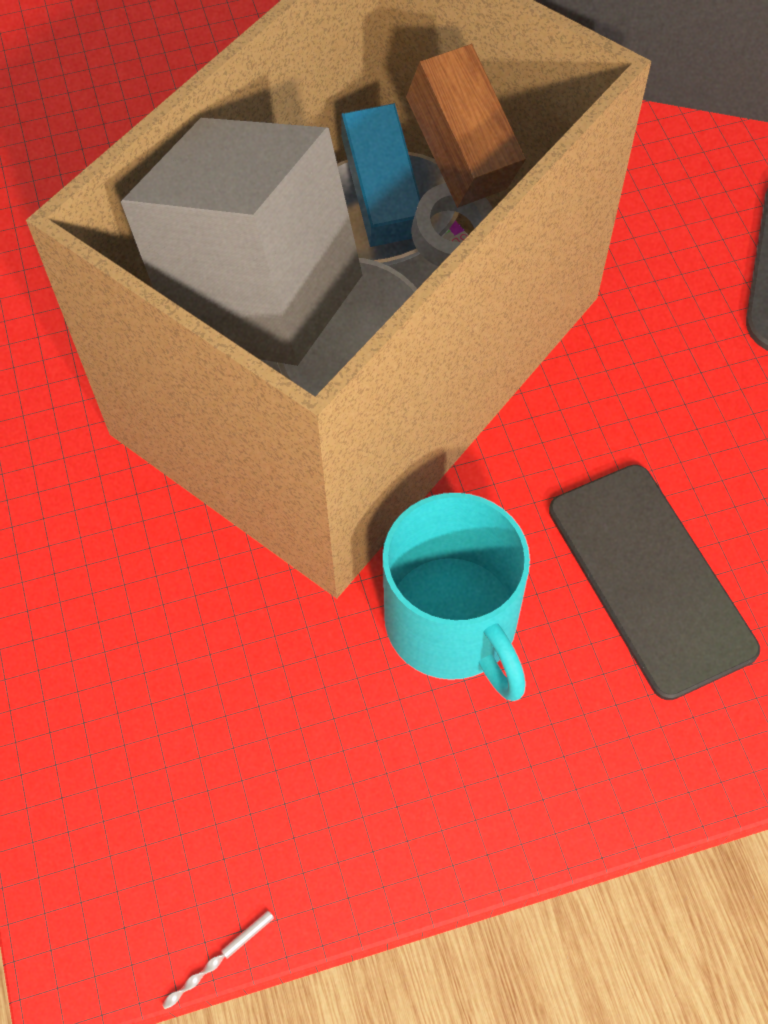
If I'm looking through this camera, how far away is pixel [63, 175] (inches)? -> 38.3 in
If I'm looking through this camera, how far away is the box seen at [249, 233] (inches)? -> 25.5 in
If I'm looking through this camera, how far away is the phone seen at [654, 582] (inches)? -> 31.5 in
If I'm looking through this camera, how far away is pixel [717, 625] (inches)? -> 31.0 in
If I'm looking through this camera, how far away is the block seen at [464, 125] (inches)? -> 29.1 in
